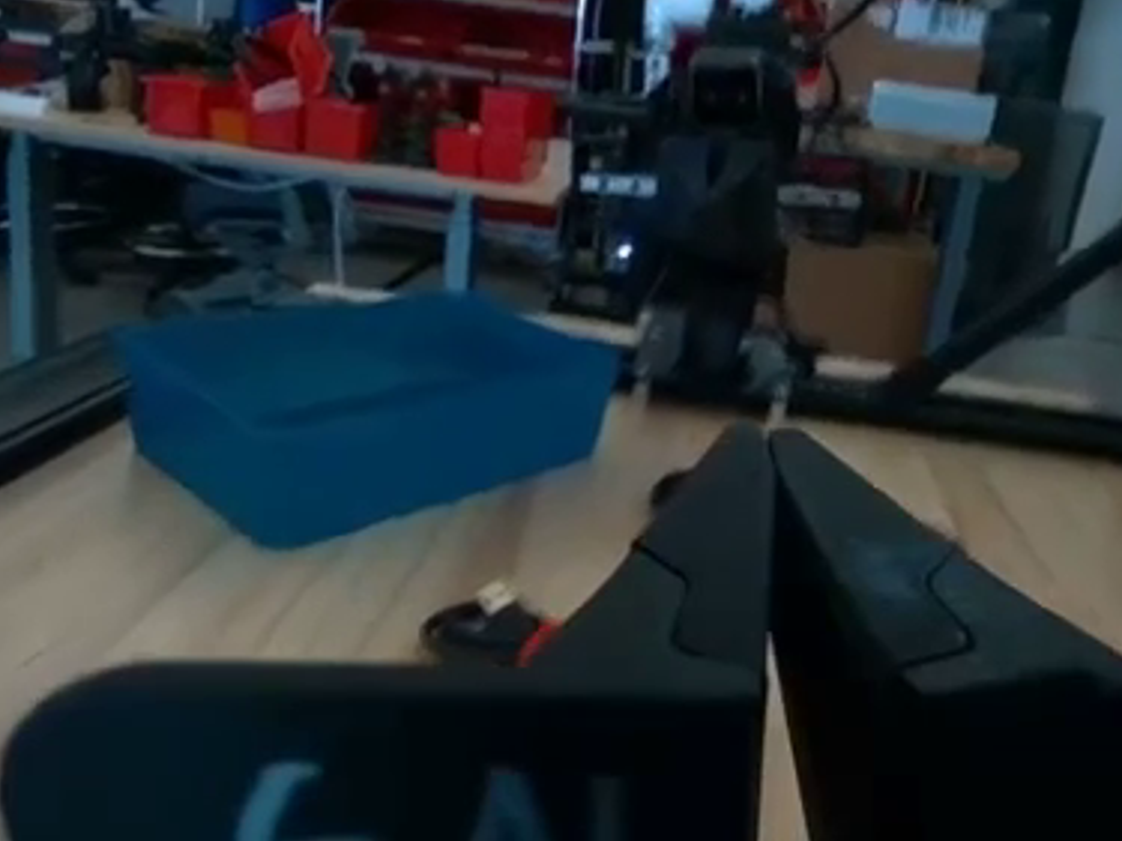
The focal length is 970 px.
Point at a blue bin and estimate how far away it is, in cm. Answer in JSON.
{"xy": [372, 432], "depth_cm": 49.8}
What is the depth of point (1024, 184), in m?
2.878
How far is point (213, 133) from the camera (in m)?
2.341
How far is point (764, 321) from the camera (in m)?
0.794
